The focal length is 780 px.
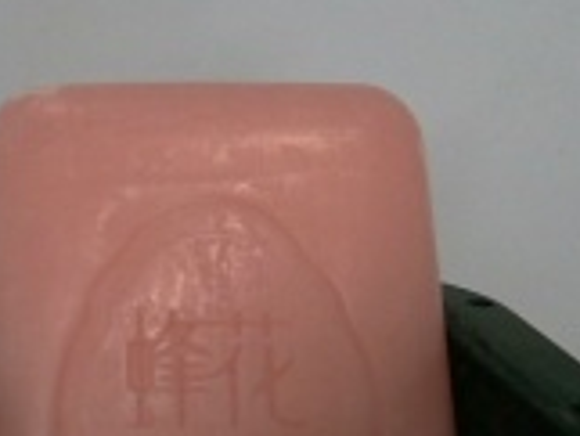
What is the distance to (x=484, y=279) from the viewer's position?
13.8cm

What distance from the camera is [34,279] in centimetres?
7.8

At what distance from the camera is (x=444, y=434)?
0.085 m

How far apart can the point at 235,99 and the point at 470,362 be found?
3.8 centimetres

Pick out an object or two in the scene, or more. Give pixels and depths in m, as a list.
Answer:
- pink soap (210, 401): 0.077 m

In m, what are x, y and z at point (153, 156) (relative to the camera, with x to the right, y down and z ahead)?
(-0.015, -0.007, 0.084)

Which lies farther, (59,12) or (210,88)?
(59,12)

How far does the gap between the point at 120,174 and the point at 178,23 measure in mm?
69

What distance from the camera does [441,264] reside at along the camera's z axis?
137 millimetres

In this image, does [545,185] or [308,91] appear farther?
[545,185]

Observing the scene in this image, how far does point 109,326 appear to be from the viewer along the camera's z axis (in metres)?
0.077

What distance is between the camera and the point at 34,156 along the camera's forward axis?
82 mm

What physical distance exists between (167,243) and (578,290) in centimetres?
8.4

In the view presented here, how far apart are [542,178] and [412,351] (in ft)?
0.232

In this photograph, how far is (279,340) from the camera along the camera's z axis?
81 millimetres

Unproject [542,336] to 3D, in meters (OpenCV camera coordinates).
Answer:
(0.026, 0.013, 0.089)

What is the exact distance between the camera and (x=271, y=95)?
0.299ft

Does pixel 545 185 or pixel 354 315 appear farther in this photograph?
pixel 545 185
